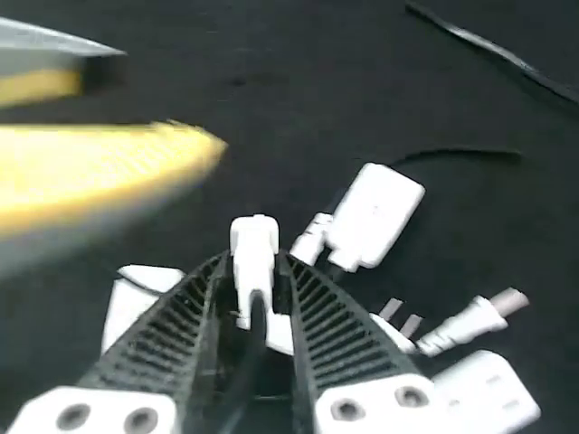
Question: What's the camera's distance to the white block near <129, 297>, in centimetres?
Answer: 20.4 cm

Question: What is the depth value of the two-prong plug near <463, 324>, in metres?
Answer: 0.197 m

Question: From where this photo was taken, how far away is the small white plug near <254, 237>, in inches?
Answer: 5.1 in

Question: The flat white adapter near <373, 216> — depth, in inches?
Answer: 8.3 in

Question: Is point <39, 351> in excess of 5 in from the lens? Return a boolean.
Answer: True

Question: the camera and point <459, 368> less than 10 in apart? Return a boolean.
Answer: True

